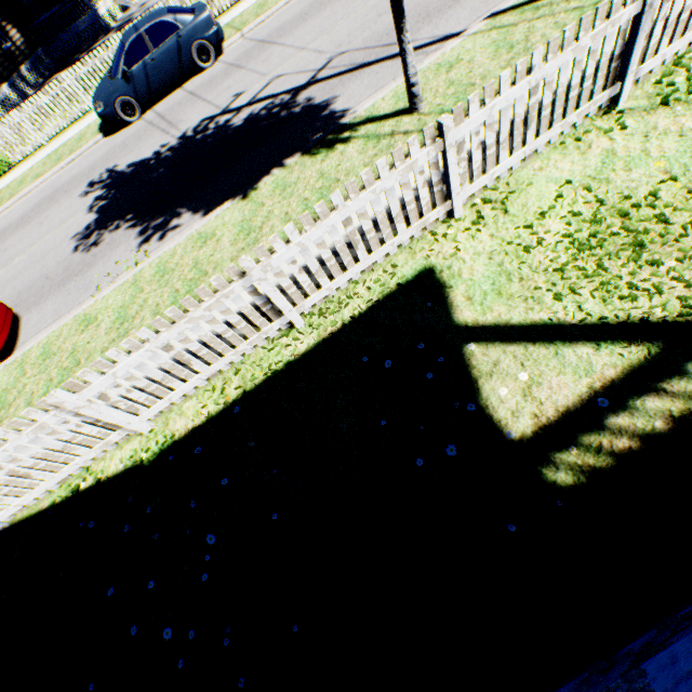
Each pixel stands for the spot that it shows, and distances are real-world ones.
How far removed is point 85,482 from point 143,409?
1.40 m

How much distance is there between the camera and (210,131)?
8.87m

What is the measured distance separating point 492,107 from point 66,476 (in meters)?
6.93

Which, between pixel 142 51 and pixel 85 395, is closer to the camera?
pixel 85 395

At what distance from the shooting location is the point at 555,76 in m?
5.03

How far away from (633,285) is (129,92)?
14288mm

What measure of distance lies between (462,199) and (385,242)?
1.12 meters

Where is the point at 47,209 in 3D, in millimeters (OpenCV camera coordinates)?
(-9120, -4172, 10555)

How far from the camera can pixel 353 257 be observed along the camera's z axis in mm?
4758

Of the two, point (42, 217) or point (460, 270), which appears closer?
point (460, 270)

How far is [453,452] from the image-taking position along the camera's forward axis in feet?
10.4

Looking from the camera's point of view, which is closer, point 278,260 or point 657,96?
point 278,260

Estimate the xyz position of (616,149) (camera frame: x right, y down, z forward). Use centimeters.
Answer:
(326, -236, 416)

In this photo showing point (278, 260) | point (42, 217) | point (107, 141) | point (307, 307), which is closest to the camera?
point (278, 260)

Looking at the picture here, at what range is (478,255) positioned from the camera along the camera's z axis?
13.6 ft

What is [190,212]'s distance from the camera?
23.8 feet

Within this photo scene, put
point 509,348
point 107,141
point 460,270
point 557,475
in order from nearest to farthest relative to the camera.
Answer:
point 557,475 < point 509,348 < point 460,270 < point 107,141

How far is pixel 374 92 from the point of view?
6.88 meters

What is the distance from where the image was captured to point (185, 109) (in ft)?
33.9

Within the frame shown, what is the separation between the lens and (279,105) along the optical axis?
26.7ft

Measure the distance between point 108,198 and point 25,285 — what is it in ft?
9.78

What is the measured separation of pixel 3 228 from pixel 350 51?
1201 cm

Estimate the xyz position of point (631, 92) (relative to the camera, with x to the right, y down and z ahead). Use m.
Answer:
(3.71, -3.29, 4.49)
